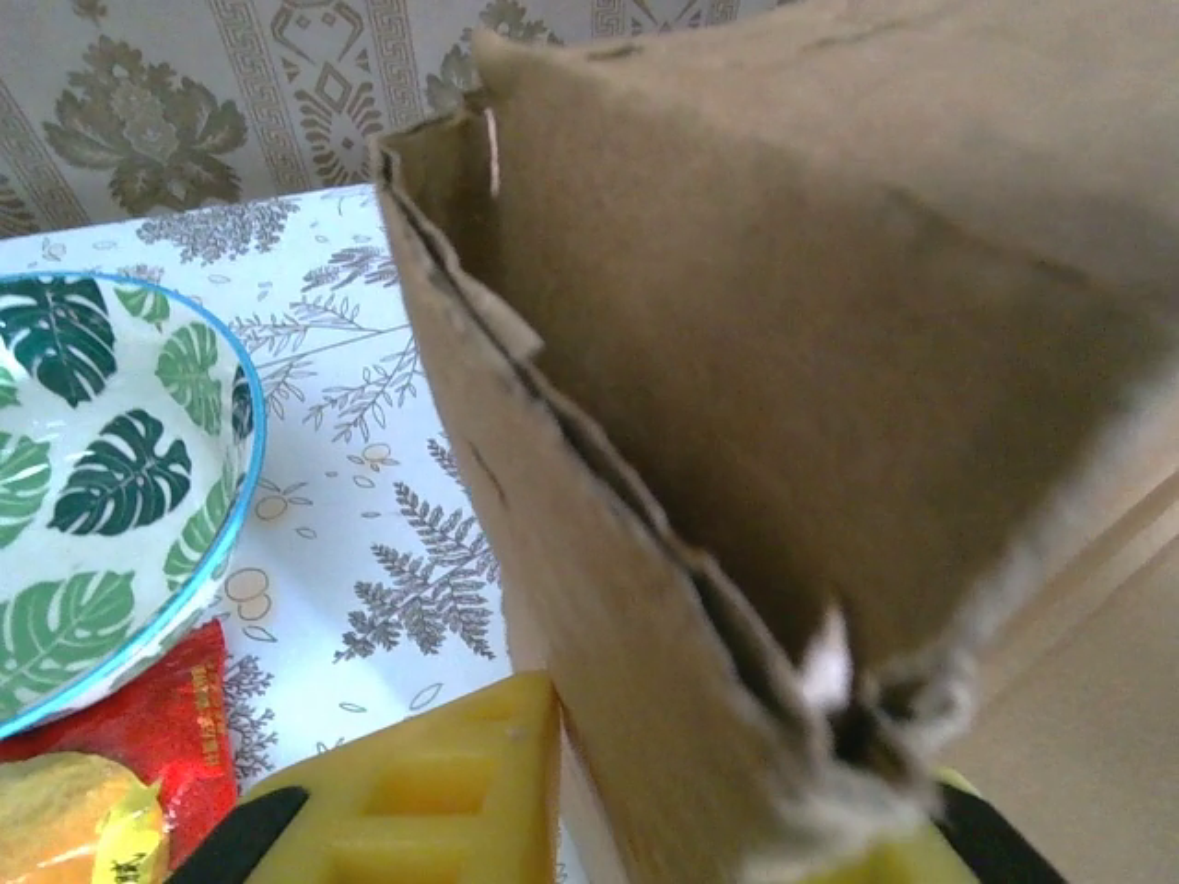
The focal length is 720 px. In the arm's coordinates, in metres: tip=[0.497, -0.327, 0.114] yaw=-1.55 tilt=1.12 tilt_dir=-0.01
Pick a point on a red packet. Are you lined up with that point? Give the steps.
Red packet: pixel (161, 726)
Going straight down, the gripper lands at: (585, 834)
Gap right in the image ~ -0.097 m
Gap up in the image ~ 0.018 m
Image right, in the arm's axes = (cos(yaw), sin(yaw)) = (cos(-1.55), sin(-1.55)) = (0.021, -1.000)
Image up, in the arm's axes = (-sin(yaw), cos(yaw)) = (1.000, 0.021)
Move = gap right * image right + gap up * image up = -0.097 * (0.021, -1.000) + 0.018 * (1.000, 0.021) = (0.016, 0.097) m
Goal = tip + move = (0.497, -0.327) + (0.016, 0.097) = (0.513, -0.230) m
Length of the move = sqrt(0.016**2 + 0.097**2) = 0.098 m
Lined up (within 0.02 m)? 0.098 >= 0.02, so no
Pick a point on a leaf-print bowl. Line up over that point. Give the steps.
Leaf-print bowl: pixel (133, 415)
Going straight down, the gripper lands at: (585, 834)
Gap right in the image ~ -0.129 m
Gap up in the image ~ 0.100 m
Image right, in the arm's axes = (cos(yaw), sin(yaw)) = (cos(-1.55), sin(-1.55)) = (0.021, -1.000)
Image up, in the arm's axes = (-sin(yaw), cos(yaw)) = (1.000, 0.021)
Move = gap right * image right + gap up * image up = -0.129 * (0.021, -1.000) + 0.100 * (1.000, 0.021) = (0.097, 0.131) m
Goal = tip + move = (0.497, -0.327) + (0.097, 0.131) = (0.594, -0.196) m
Length of the move = sqrt(0.097**2 + 0.131**2) = 0.163 m
Lined up to begin with (within 0.02 m)? 0.163 >= 0.02, so no
